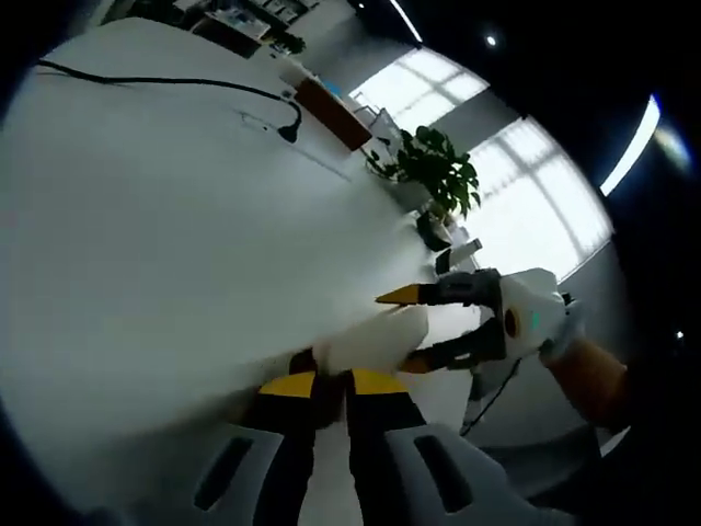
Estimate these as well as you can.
Of pixel column 485, row 359 and pixel column 495, row 433, nearest the camera position is pixel column 485, row 359.
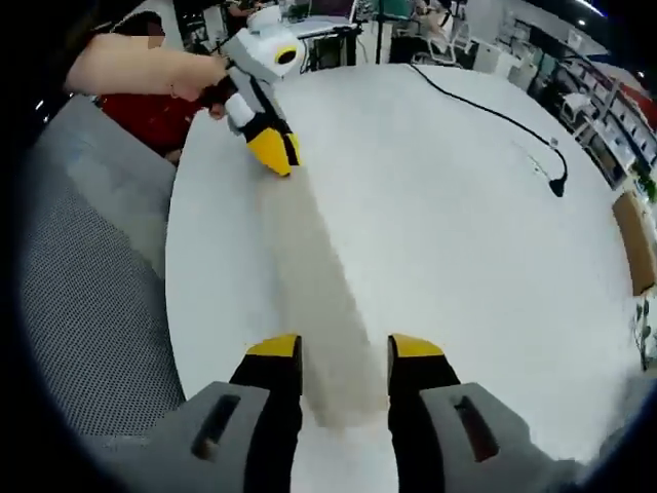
Of pixel column 439, row 203 and pixel column 307, row 343, nearest the camera position is pixel column 307, row 343.
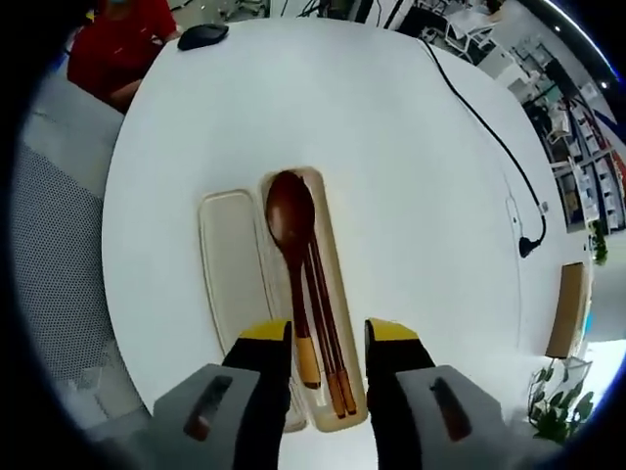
Of pixel column 370, row 165 and pixel column 233, row 279, nearest the camera position is pixel column 233, row 279.
